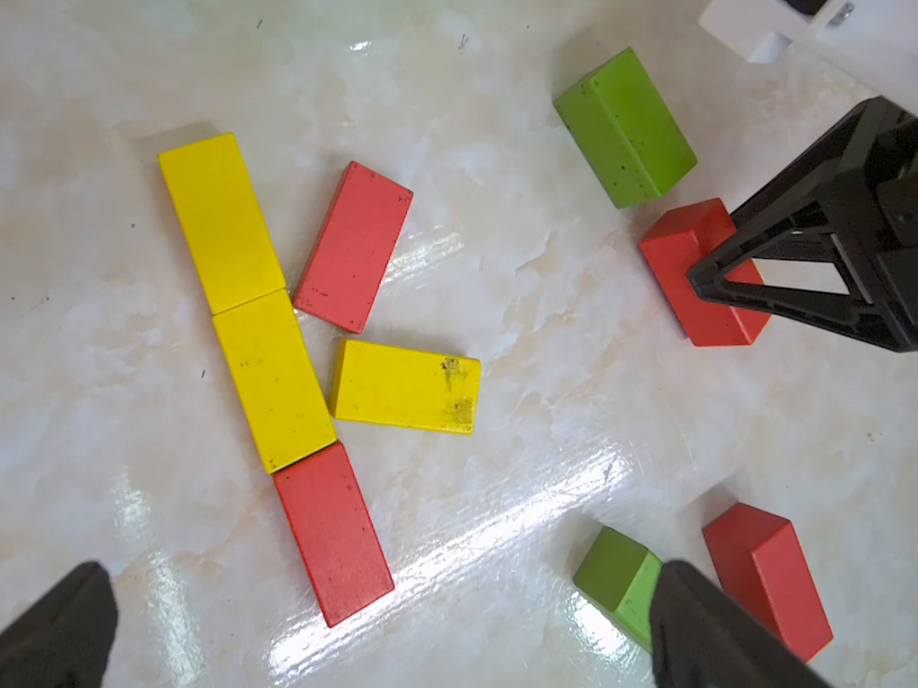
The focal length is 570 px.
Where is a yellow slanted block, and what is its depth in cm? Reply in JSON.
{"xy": [404, 388], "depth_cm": 23.1}
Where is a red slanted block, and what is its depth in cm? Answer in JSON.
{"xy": [353, 248], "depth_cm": 23.0}
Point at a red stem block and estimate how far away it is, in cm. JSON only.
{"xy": [332, 532], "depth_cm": 21.9}
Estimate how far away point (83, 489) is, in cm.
20.9
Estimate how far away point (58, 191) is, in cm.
21.5
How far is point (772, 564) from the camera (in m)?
0.262
